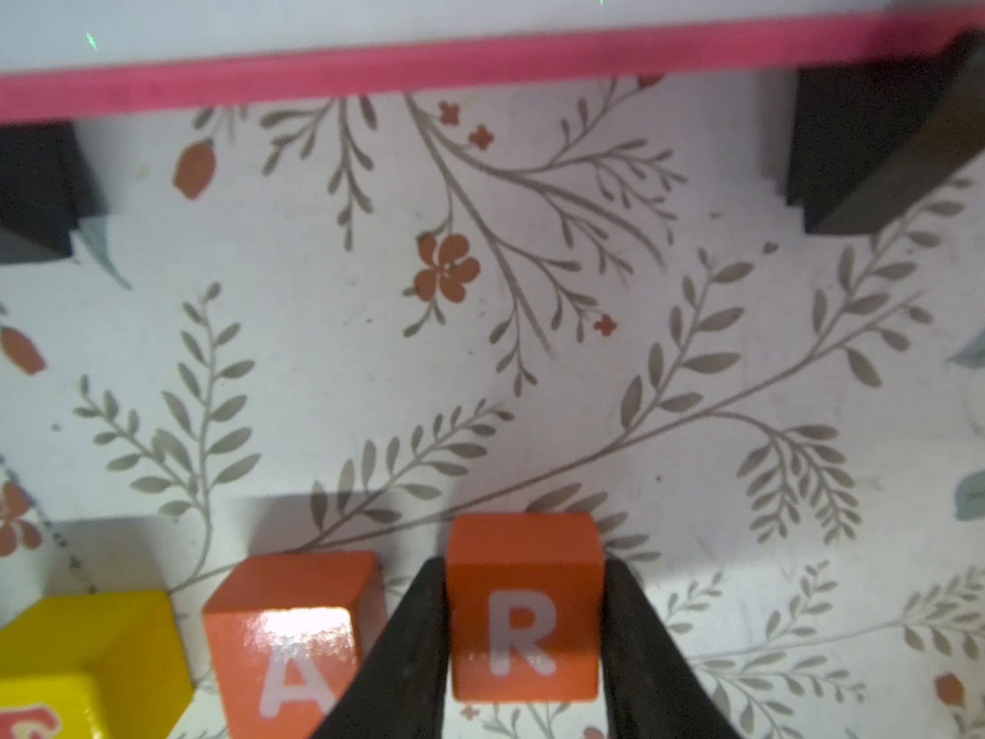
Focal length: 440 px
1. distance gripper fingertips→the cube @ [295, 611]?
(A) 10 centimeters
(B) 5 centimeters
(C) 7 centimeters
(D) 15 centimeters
B
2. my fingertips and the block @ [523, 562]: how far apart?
2 centimeters.
